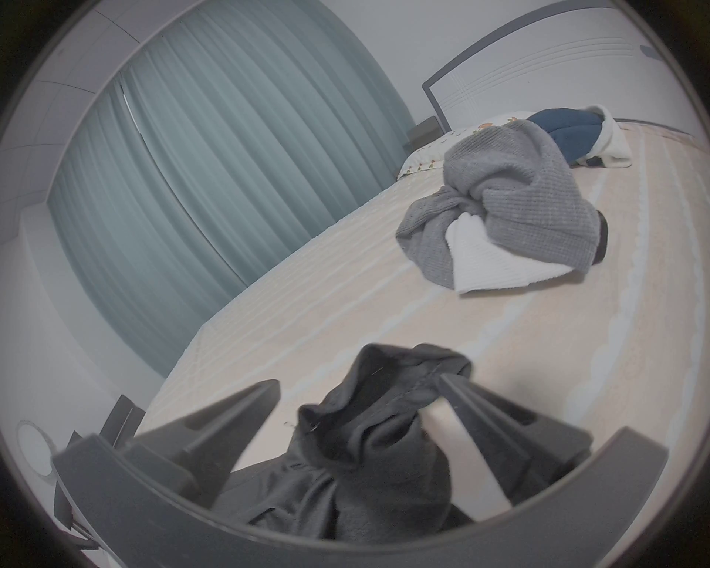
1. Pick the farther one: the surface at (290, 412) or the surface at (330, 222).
surface at (330, 222)
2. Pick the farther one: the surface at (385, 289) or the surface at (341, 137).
surface at (341, 137)
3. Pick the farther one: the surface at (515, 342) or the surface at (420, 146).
surface at (420, 146)
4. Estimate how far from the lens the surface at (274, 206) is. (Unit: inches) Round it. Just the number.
45
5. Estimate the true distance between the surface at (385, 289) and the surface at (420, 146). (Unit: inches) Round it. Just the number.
54
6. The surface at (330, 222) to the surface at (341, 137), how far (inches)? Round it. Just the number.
23
